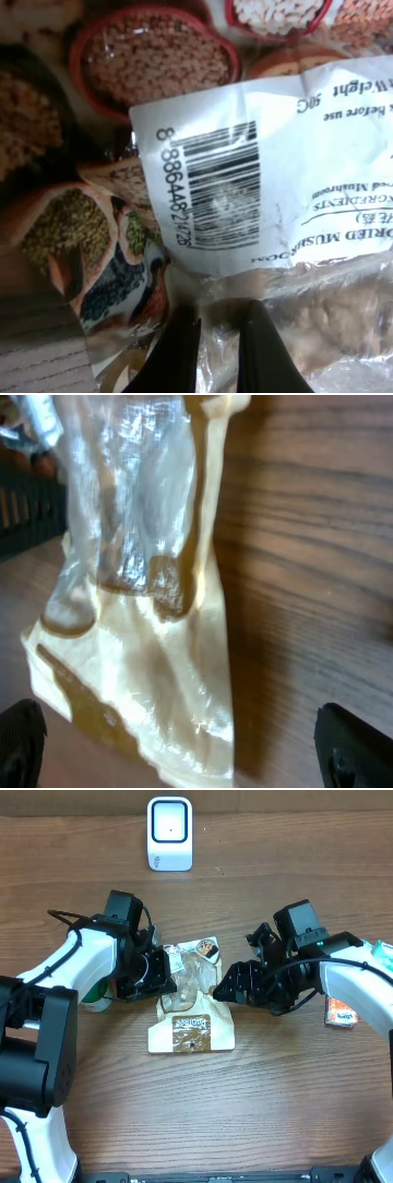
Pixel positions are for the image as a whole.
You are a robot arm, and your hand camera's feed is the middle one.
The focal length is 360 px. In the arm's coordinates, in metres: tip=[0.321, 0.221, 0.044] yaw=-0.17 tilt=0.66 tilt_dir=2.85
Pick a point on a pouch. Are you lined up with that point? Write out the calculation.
Pouch: pixel (137, 614)
Going straight down, the gripper lands at: (275, 643)
Gap right in the picture ≈ -0.041 m
Gap up in the picture ≈ 0.011 m
Picture right, in the arm's axes = (cos(yaw), sin(yaw)) = (cos(-0.17), sin(-0.17)) = (0.986, -0.169)
Picture up, in the arm's axes = (-sin(yaw), cos(yaw)) = (0.169, 0.986)
Move = gap right × picture right + gap up × picture up = -0.041 × (0.986, -0.169) + 0.011 × (0.169, 0.986) = (-0.039, 0.018) m
Target = tip + move = (0.321, 0.221) + (-0.039, 0.018) = (0.282, 0.239) m
Length of the move = √((-0.039)² + 0.018²) = 0.043 m
Lined up (within 0.02 m)? 0.043 ≥ 0.02, so no
